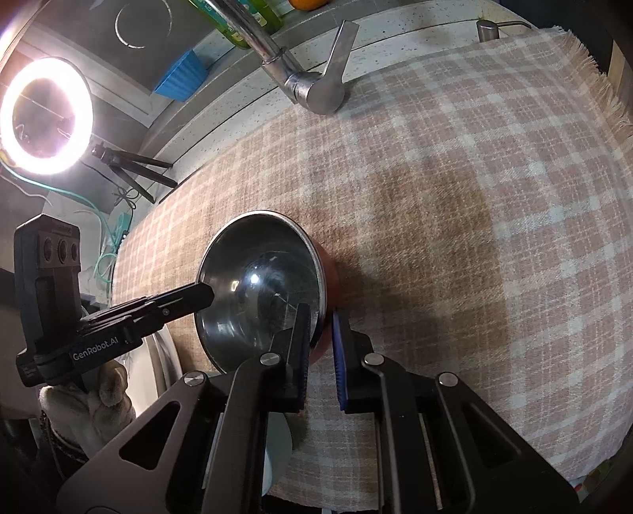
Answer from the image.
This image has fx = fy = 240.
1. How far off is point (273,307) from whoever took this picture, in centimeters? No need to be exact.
17 cm
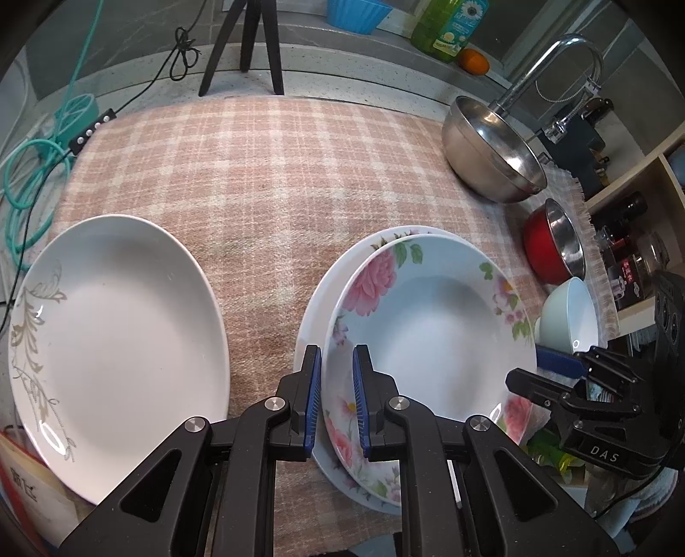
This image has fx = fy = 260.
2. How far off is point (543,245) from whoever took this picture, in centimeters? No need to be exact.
23 cm
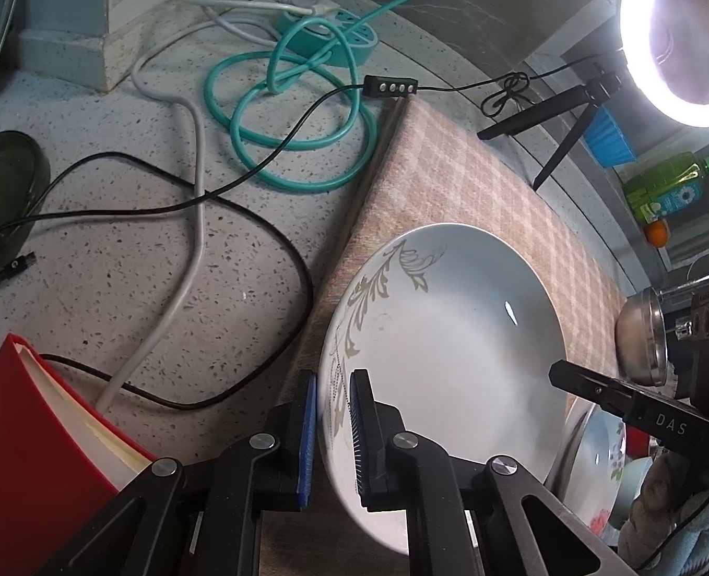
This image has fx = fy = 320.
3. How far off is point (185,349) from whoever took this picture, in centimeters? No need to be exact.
15 cm
